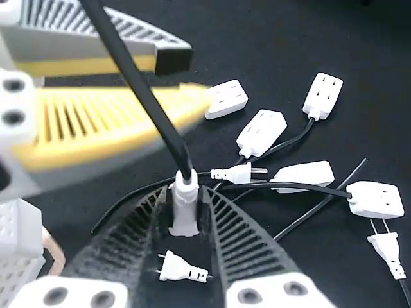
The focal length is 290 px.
Q: What is the true 3D distance from the held plug at (181, 215) to the loose plug at (181, 266)?
A: about 14.4cm
Q: closer one? the held plug at (181, 215) / the loose plug at (181, 266)
A: the held plug
Q: I need the actual distance from point (286, 240) to point (397, 162), not the on-screen one.
A: about 14.9cm
Q: Which is nearer to the camera, would you say: point (170, 47) or point (397, 162)?
A: point (170, 47)
Q: I need the depth offset of point (308, 89) relative to point (165, 167), please.
A: about 4.8cm
Q: Give the 3D distance separating point (165, 167) and point (170, 47).
A: about 19.1cm
Q: How much farther away does point (50, 212) sit than point (270, 294)?
A: about 19.6cm
Q: Report the depth value at point (286, 240).
A: about 26.6cm
